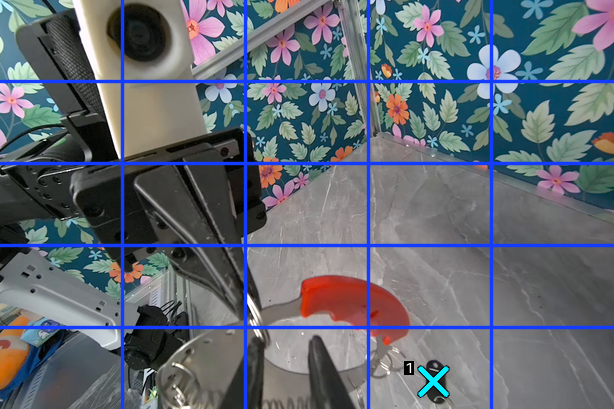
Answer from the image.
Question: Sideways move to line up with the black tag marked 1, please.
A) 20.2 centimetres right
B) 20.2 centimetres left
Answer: A

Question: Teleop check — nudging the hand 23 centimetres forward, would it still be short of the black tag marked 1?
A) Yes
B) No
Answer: B

